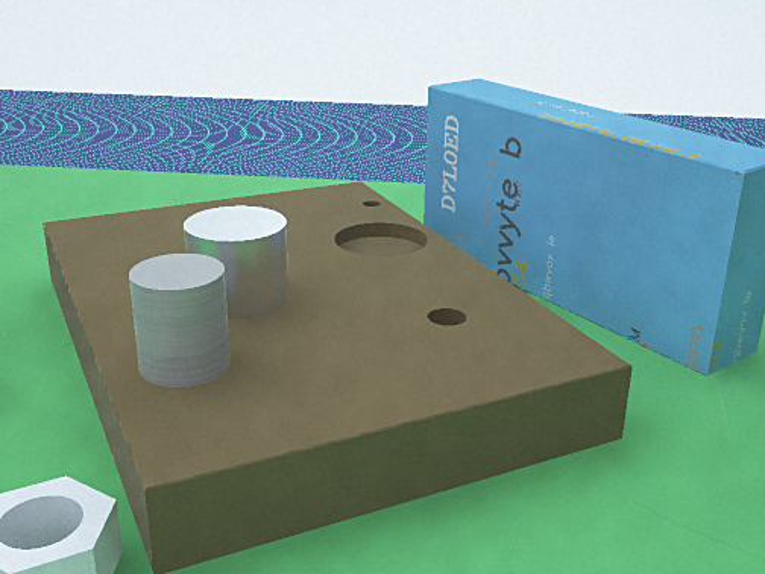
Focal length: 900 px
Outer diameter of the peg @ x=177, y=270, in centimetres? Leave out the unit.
3
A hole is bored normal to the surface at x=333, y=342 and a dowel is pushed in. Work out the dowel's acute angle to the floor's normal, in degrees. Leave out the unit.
0
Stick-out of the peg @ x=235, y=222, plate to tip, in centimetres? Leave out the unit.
3
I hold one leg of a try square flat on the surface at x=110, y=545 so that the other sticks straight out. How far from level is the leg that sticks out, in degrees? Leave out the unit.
0
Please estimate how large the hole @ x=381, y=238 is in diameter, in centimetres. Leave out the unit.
4
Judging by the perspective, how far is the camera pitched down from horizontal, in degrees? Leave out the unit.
24
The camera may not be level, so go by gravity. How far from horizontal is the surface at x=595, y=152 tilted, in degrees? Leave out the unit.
90
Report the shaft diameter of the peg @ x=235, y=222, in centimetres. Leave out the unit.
3
